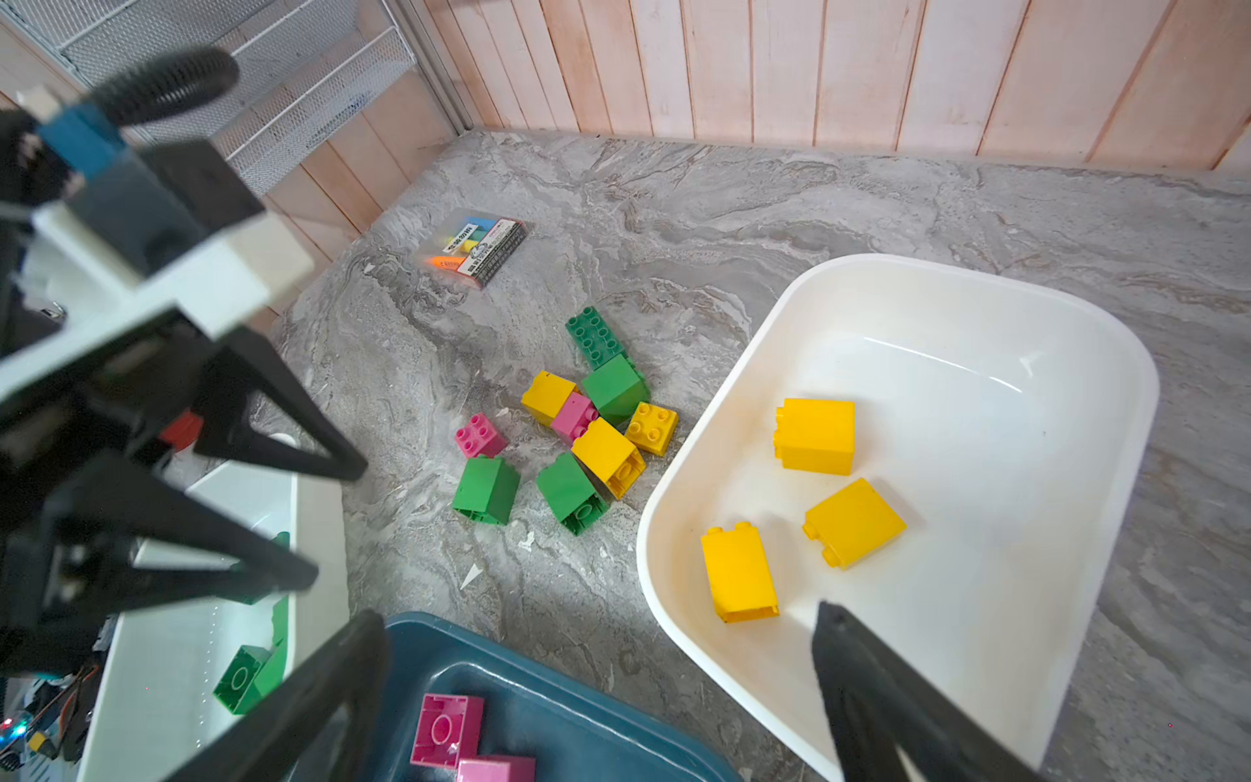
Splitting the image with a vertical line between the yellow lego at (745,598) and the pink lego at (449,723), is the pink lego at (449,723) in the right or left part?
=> left
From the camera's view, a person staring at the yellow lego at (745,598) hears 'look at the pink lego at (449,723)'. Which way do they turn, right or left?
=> left
